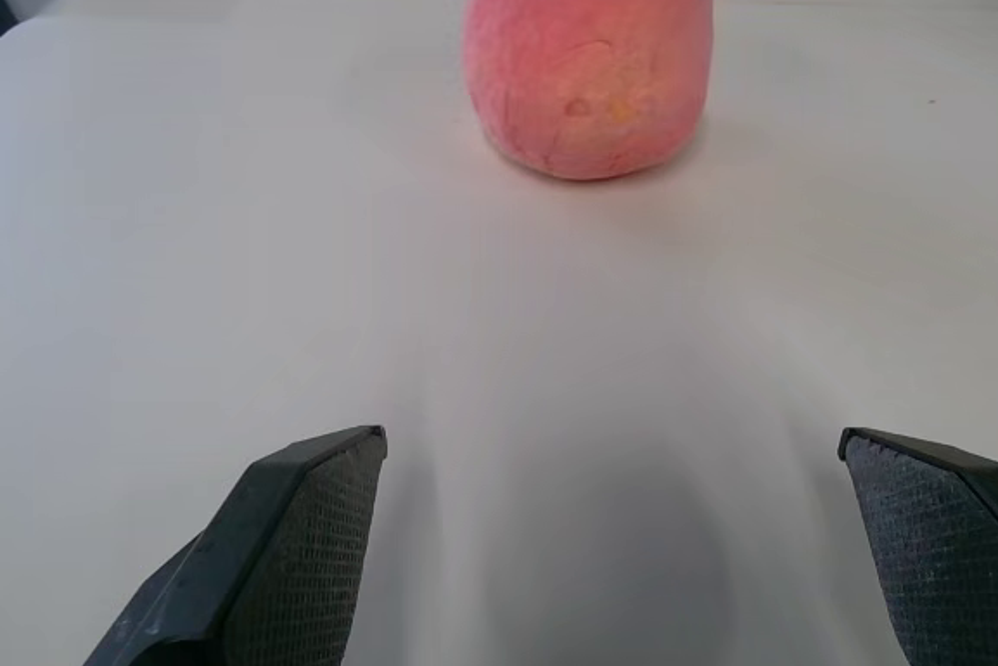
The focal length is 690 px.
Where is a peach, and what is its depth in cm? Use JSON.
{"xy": [588, 80], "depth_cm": 16.0}
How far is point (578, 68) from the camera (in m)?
0.158
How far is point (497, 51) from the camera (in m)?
0.165
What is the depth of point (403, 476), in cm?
12.6
